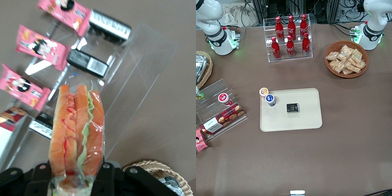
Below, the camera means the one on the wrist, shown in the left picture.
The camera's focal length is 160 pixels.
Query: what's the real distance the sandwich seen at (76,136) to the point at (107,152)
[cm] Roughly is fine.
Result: Somewhere around 36 cm.
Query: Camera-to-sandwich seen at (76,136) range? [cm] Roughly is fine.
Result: I'd estimate 12 cm.
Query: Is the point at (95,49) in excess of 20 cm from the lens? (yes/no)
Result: yes
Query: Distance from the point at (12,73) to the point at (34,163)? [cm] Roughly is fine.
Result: That's roughly 26 cm.
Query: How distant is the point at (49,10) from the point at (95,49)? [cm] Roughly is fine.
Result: roughly 14 cm
